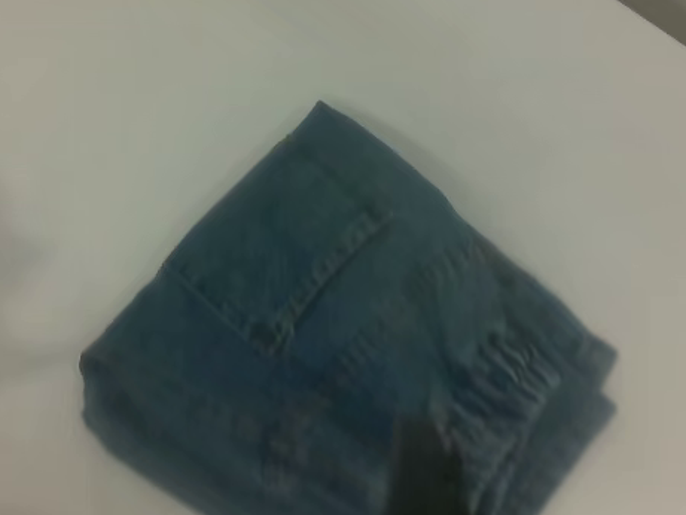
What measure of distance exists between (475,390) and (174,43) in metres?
0.32

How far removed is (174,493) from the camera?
53.4 centimetres

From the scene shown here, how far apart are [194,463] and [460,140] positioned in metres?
0.28

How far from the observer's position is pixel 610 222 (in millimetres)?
608

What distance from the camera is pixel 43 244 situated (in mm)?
585

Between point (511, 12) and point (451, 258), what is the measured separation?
19.8 cm

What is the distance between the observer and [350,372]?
0.55m

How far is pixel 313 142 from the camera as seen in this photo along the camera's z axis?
60.2 centimetres

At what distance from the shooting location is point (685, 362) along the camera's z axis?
0.58m

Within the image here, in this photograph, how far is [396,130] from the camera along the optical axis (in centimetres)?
62.2

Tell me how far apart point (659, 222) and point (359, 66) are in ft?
0.74

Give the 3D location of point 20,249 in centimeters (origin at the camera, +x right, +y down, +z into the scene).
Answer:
(-21.1, -0.5, 58.4)

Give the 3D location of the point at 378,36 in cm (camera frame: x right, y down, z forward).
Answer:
(2.5, -15.7, 64.2)

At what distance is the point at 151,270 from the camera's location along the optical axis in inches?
23.00

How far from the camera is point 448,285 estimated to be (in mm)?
570

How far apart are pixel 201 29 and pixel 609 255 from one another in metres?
0.32

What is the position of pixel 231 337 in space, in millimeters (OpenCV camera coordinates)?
(-69, 49, 556)

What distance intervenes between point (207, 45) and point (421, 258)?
0.22 meters
